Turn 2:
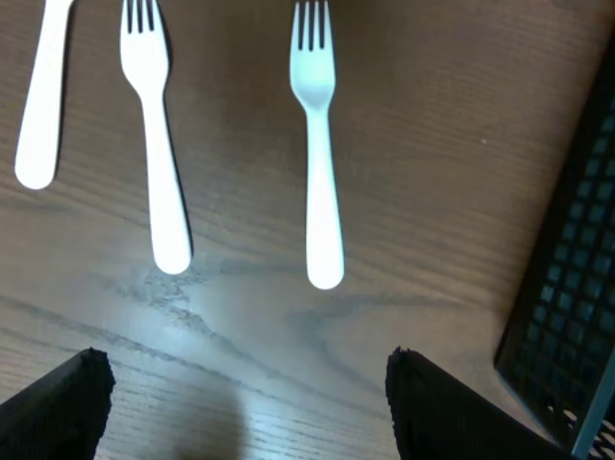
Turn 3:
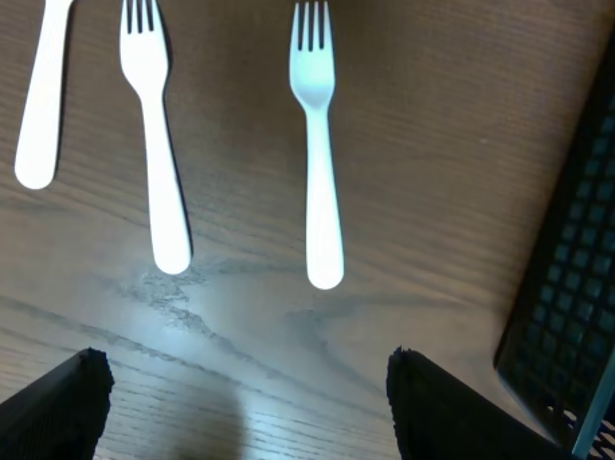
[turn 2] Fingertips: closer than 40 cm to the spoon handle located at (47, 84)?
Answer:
yep
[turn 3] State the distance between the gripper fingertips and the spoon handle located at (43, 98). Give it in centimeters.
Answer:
21 cm
